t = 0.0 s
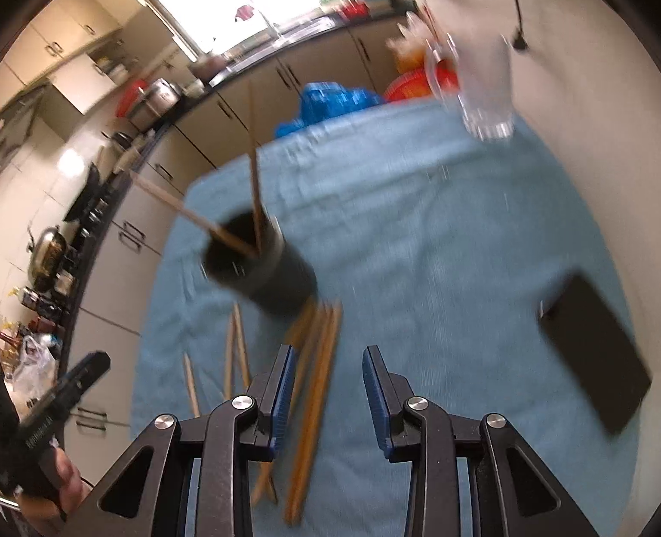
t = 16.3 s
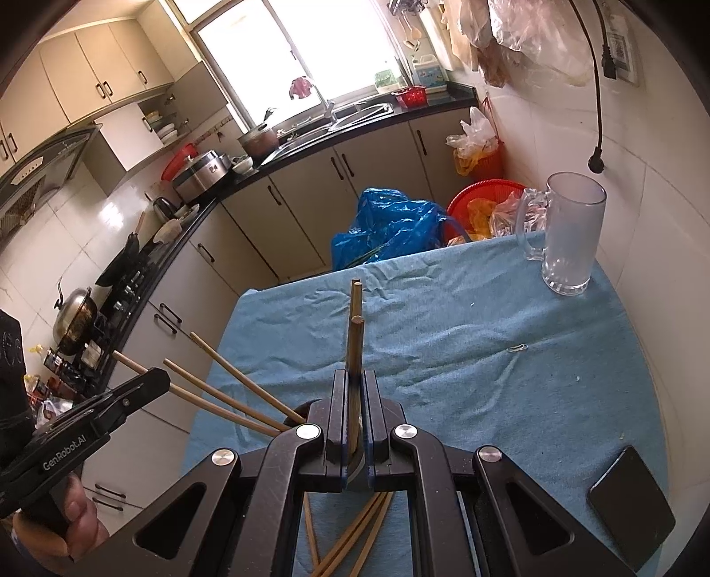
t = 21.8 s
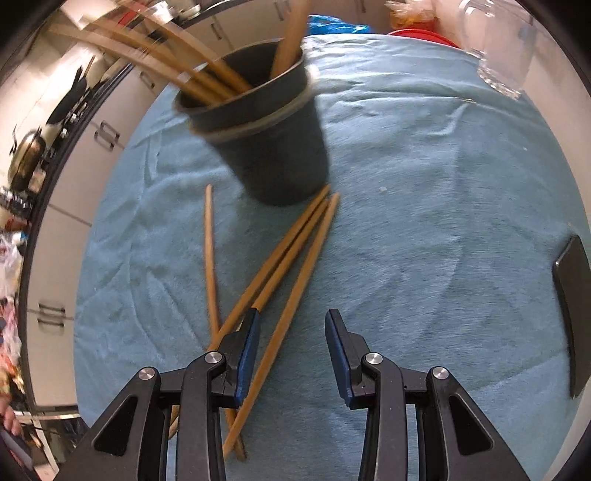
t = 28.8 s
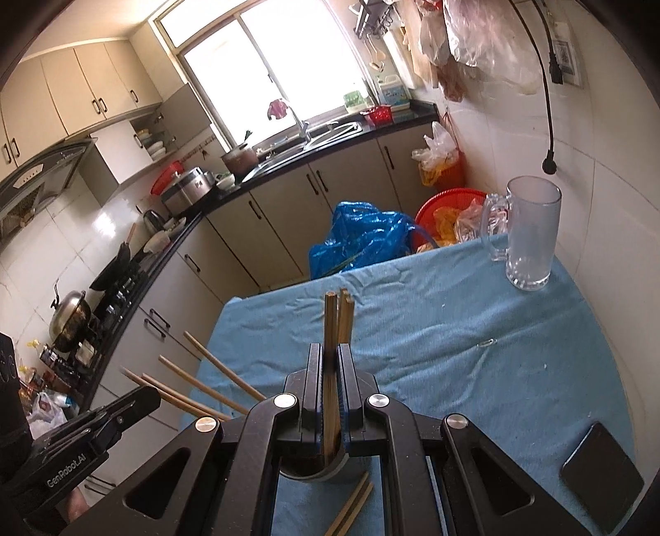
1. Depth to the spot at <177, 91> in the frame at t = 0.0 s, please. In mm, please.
I'd say 1172 mm.
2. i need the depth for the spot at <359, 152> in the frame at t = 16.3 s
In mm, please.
1117 mm.
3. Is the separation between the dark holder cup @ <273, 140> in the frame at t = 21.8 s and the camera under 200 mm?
Yes.
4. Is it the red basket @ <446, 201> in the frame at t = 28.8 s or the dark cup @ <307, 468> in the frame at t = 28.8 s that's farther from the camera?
Looks like the red basket.
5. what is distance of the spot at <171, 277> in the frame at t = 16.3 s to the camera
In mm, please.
Roughly 1004 mm from the viewpoint.
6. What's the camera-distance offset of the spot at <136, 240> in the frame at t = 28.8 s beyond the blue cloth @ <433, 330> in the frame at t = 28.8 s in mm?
The gap is 1047 mm.
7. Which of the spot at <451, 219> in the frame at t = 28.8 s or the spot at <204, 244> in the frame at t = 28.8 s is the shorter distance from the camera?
The spot at <451, 219> in the frame at t = 28.8 s is closest.
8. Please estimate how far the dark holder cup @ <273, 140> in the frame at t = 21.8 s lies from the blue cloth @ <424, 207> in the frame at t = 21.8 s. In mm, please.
Looks like 116 mm.
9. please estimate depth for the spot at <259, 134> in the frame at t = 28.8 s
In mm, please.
Looks like 1623 mm.
